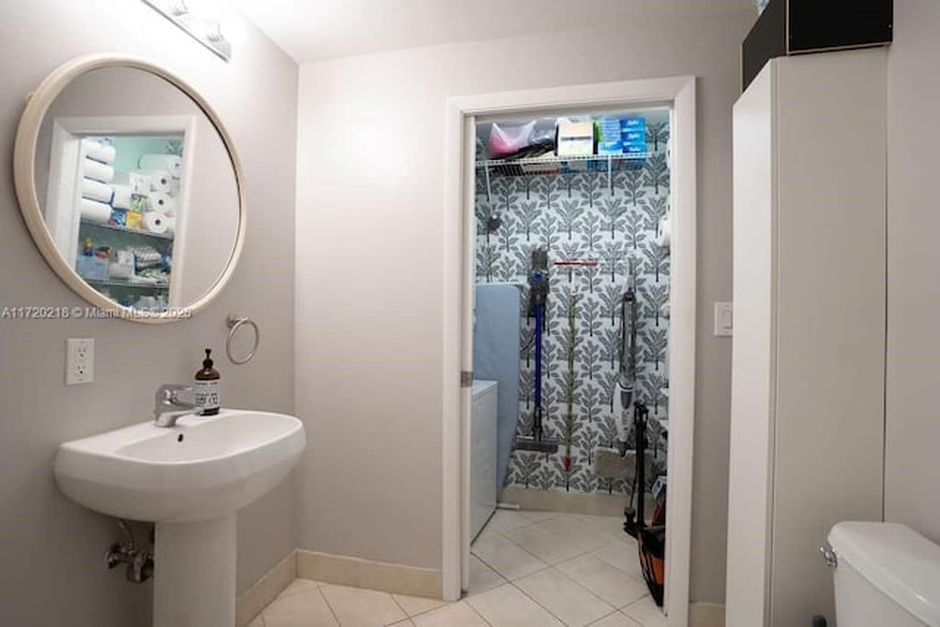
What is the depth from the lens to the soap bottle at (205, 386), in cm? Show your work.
Edges: (207, 348), (206, 415)
Physical span across the line of sight ≈ 21.2 cm
Span in the image = sqrt((207 - 206)^2 + (415 - 348)^2) = 67 px
Focal length ≈ 460 px
Distance from the camera = focal length * physical span / span in the image = 460 * 21.2 / 67 = 145.6 cm
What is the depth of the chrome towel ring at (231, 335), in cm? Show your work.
Edges: (243, 317), (243, 365)
Physical span across the line of sight ≈ 18.1 cm
Span in the image = 365 - 317 = 48 px
Distance from the camera = focal length * physical span / span in the image = 460 * 18.1 / 48 = 173.5 cm
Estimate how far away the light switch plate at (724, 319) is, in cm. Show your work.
Edges: (723, 301), (723, 337)
Physical span across the line of sight ≈ 13.4 cm
Span in the image = 337 - 301 = 36 px
Distance from the camera = focal length * physical span / span in the image = 460 * 13.4 / 36 = 171.2 cm
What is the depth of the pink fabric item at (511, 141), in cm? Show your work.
Edges: (488, 138), (529, 138)
Physical span across the line of sight ≈ 24.3 cm
Span in the image = 529 - 488 = 41 px
Distance from the camera = focal length * physical span / span in the image = 460 * 24.3 / 41 = 272.6 cm
